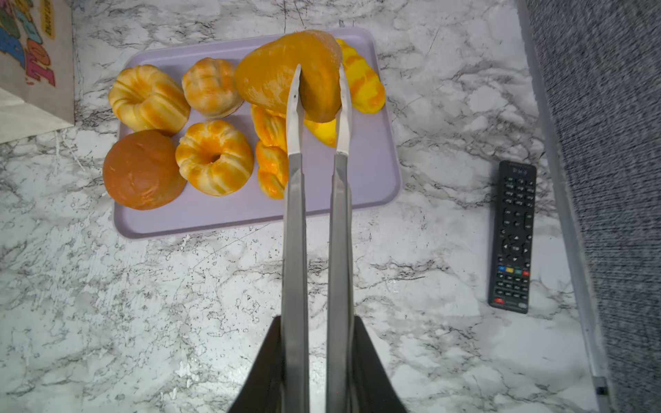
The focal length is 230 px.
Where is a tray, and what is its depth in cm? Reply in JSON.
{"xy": [371, 172], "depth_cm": 32.0}
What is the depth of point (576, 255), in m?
0.327
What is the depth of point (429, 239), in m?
0.303
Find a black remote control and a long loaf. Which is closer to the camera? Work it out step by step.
Black remote control: pixel (513, 236), depth ≈ 28.6 cm
Long loaf: pixel (282, 75), depth ≈ 15.8 cm
Compare the depths: 15.8 < 28.6
Closer to the camera: long loaf
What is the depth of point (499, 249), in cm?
28.6
